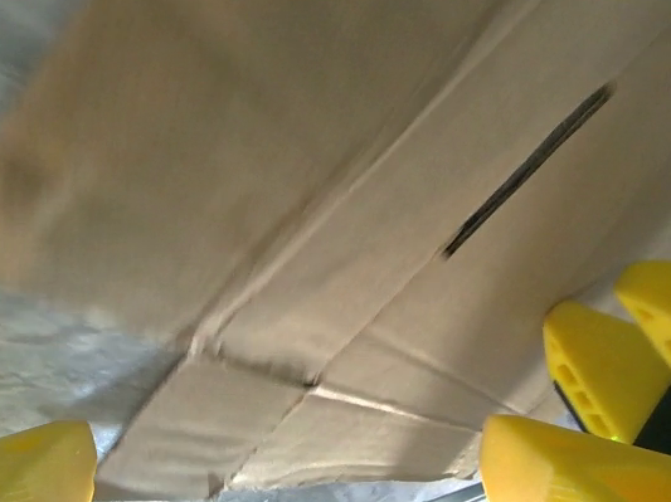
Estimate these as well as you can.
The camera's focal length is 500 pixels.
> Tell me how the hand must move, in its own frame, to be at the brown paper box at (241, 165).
0.7cm left / 4.9cm up / 1.3cm forward
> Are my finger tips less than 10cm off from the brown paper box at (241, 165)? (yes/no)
yes
